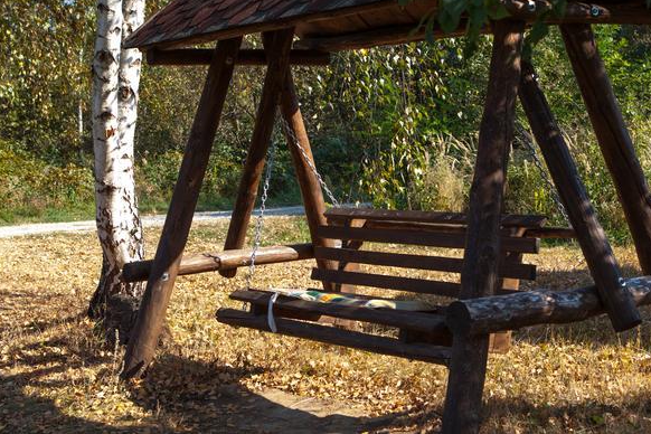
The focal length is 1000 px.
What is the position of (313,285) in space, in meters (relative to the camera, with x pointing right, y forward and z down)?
(-0.11, 10.14, 0.70)

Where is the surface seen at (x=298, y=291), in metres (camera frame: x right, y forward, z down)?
(-0.16, 6.09, 0.45)

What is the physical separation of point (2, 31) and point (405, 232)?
6.16 meters

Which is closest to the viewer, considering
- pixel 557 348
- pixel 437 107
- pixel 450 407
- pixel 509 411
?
pixel 450 407

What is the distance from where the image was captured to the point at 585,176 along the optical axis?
13.0m

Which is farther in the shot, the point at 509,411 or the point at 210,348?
the point at 210,348

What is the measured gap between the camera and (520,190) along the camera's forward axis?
13.7m

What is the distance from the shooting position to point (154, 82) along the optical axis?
20215 millimetres

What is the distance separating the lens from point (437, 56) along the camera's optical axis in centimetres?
842

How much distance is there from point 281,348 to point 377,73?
2.60 metres

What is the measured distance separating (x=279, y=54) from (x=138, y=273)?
1.79 m

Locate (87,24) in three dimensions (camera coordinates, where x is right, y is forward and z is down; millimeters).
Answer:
(-2779, 11945, -2267)

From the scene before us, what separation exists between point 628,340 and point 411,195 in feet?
23.7

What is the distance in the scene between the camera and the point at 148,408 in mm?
6253

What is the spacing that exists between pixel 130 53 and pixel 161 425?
3.09m

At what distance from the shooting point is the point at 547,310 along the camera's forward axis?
15.0 feet

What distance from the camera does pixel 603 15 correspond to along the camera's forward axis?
4924 millimetres

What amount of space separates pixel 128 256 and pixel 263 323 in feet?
7.53

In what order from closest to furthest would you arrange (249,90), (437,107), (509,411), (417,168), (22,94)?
1. (509,411)
2. (417,168)
3. (249,90)
4. (437,107)
5. (22,94)

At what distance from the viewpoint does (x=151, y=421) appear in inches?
237

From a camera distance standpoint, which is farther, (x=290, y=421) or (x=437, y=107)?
(x=437, y=107)

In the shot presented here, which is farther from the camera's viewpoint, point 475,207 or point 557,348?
point 557,348

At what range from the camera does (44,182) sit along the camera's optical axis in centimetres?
2170
